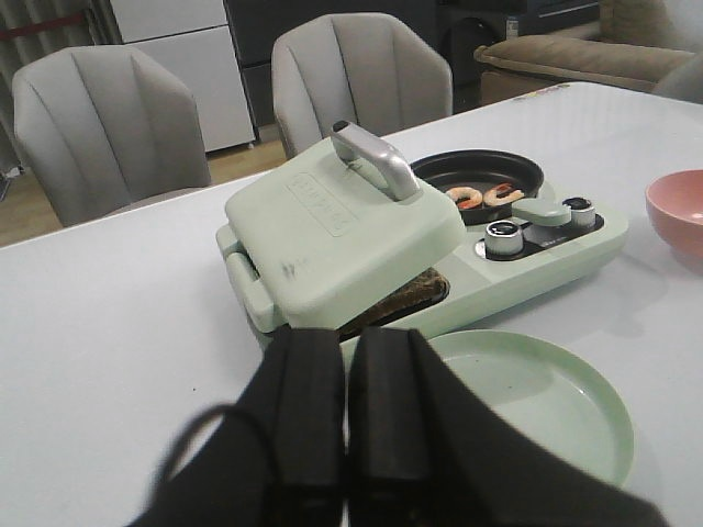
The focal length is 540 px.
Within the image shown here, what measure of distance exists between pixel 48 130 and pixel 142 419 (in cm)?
126.5

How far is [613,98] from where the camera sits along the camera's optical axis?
101.0 cm

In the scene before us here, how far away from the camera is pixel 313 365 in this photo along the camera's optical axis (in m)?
0.10

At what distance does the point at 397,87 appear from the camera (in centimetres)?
143.3

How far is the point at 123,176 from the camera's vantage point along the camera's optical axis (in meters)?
1.65

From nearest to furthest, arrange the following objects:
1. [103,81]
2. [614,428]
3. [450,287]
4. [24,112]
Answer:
[614,428]
[450,287]
[24,112]
[103,81]

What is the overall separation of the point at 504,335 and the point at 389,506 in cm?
39.8

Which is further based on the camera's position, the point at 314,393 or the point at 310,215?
the point at 310,215

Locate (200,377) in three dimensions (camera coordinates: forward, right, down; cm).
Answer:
(49.6, -13.9, 12.6)

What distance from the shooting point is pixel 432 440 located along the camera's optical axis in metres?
0.08

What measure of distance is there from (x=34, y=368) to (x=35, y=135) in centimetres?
108.6

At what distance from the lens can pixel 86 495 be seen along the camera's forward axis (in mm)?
399

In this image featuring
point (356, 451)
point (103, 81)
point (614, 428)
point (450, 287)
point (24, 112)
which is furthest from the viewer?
point (103, 81)

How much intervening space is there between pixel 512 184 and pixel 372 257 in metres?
0.27

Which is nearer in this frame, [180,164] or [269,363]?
[269,363]

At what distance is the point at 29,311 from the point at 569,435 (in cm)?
59.2

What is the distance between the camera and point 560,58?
5.365ft

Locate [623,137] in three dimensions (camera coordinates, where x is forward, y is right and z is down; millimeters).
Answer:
(837, 418, -156)

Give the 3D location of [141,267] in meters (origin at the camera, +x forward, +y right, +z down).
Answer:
(0.693, -0.271, 0.036)

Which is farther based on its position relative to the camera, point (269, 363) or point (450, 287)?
point (450, 287)

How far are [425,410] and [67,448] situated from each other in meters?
0.45

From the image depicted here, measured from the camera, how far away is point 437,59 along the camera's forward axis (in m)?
1.37

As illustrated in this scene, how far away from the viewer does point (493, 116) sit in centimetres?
101.1
